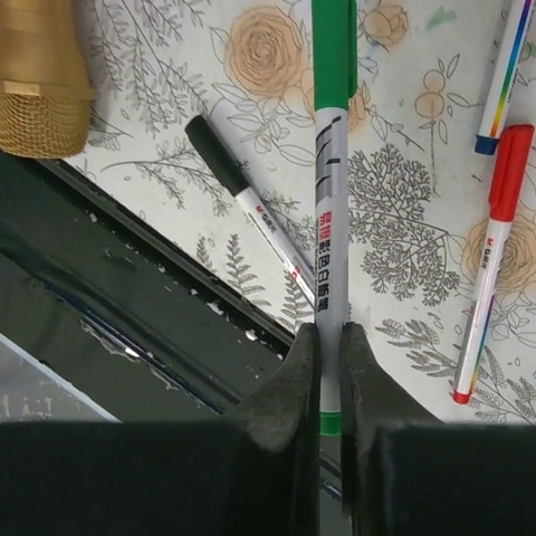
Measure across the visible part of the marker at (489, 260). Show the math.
Physical span ≈ 14.0 cm
Edges: (458, 402), (519, 125)
Apparent span = √((519 − 458)² + (402 − 125)²) = 284 px
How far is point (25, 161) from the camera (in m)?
0.277
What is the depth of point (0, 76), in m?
0.211
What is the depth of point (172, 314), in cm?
28.7
